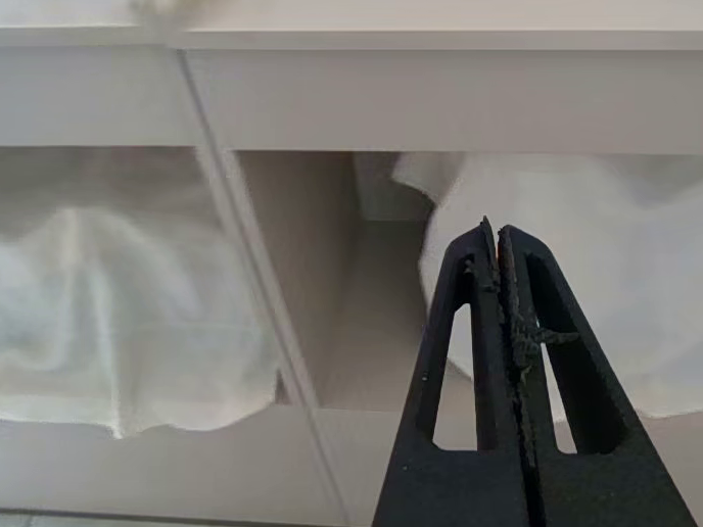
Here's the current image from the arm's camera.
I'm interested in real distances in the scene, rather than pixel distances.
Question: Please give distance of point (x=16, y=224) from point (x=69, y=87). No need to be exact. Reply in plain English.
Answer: I get 360 mm.

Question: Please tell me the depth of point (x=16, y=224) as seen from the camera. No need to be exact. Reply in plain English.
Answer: 832 mm.

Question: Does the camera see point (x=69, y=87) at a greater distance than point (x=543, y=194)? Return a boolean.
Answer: False

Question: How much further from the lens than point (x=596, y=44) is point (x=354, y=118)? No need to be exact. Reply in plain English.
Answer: Around 82 mm, I think.

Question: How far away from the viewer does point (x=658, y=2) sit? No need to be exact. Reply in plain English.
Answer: Looks like 427 mm.

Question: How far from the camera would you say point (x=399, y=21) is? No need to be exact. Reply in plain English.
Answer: It's roughly 447 mm from the lens.

